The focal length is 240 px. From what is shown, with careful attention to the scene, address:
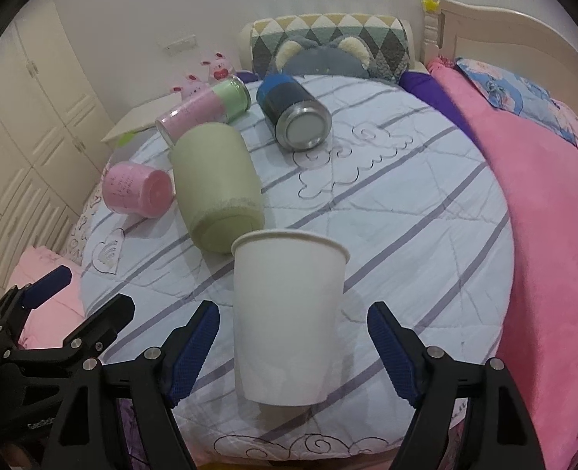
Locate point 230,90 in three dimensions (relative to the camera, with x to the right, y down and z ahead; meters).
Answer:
(-0.082, -0.203, 0.286)

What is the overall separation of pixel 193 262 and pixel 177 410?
0.421 feet

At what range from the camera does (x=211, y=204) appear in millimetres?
158

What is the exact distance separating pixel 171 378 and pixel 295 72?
36.84 inches

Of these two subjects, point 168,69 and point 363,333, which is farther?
point 168,69

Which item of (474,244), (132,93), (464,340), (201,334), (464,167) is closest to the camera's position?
(201,334)

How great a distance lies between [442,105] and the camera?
53.3cm

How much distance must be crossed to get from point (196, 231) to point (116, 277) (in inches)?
5.26

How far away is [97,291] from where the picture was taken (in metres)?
0.200

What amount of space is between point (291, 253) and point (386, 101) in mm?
313

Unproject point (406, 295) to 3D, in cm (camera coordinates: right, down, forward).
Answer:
(8.4, 4.2, 15.3)

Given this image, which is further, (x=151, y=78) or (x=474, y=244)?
(x=151, y=78)

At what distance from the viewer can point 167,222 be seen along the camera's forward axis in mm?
233

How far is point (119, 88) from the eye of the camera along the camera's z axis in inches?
46.06

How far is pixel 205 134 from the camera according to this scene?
0.189 metres

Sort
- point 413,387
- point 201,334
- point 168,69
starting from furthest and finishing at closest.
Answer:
point 168,69
point 201,334
point 413,387

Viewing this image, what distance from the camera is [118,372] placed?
5.9 cm

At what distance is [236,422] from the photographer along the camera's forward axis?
124 millimetres

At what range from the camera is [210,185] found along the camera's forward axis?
0.536 feet

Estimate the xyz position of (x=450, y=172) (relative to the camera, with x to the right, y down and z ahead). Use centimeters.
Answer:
(17.2, -6.9, 20.9)

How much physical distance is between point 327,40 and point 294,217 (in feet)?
2.859

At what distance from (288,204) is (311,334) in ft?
0.445

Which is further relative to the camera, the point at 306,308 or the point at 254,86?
the point at 254,86
